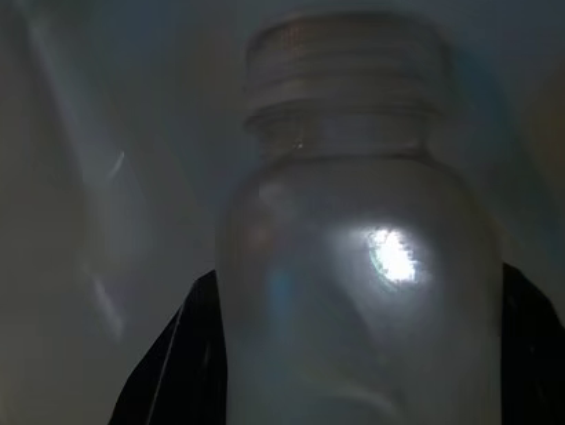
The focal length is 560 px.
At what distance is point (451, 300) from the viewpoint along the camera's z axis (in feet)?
0.271

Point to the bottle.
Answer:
[363, 305]

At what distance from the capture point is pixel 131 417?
0.237 ft

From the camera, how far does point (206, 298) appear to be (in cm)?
9.3

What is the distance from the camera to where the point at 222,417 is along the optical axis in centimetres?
8.7

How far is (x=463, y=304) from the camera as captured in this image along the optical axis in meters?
0.083

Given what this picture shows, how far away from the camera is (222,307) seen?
3.36 inches

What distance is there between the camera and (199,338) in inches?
3.34
